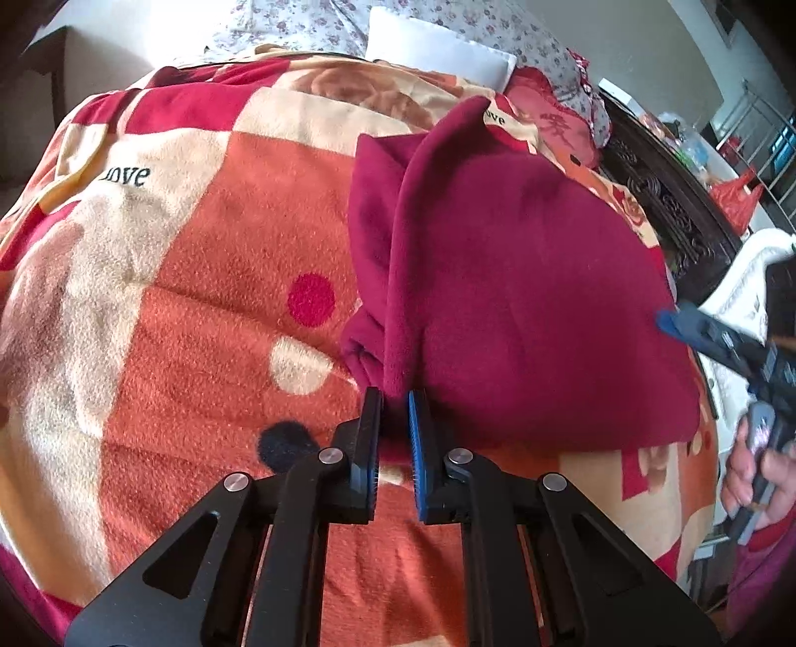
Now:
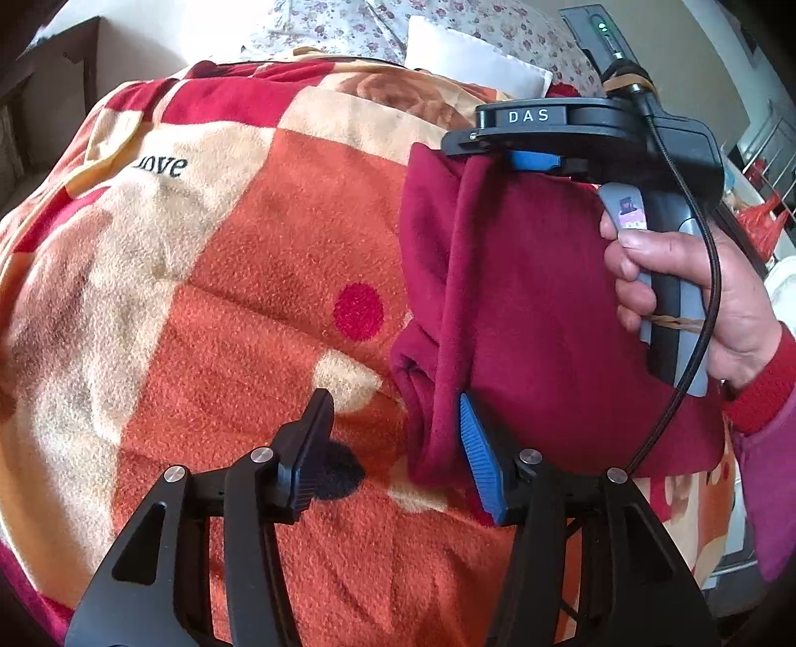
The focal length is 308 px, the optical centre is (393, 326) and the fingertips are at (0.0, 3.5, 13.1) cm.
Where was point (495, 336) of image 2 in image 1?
[443, 318]
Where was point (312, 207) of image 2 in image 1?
[266, 204]
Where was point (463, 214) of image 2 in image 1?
[406, 202]
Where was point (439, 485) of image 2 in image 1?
[392, 462]
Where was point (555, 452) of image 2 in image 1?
[511, 431]
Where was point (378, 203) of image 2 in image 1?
[328, 196]
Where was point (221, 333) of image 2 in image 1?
[185, 328]
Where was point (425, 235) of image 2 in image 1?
[371, 224]
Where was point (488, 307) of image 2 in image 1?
[435, 291]
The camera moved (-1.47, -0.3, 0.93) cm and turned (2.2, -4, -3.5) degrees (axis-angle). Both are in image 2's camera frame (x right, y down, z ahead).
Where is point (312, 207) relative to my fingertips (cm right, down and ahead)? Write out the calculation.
In image 1: (266, 204)
Lens distortion: too large to triangulate
Depth by eye ≈ 17.0 cm
Right of the camera ≈ -4.9 cm
Down from the camera ≈ -7.2 cm
From the fingertips = (right, down, depth) − fingertips = (-4.9, -7.2, 17.0) − (0.0, 3.5, 13.1) = (-4.9, -10.7, 3.9) cm
Between the fingers? no
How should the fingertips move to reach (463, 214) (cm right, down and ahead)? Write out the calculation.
In image 1: (406, 202)
Lens distortion: too large to triangulate
Depth by eye ≈ 14.2 cm
Right of the camera ≈ 3.5 cm
Down from the camera ≈ -5.6 cm
From the fingertips = (right, down, depth) − fingertips = (3.5, -5.6, 14.2) − (0.0, 3.5, 13.1) = (3.5, -9.1, 1.1) cm
Between the fingers? no
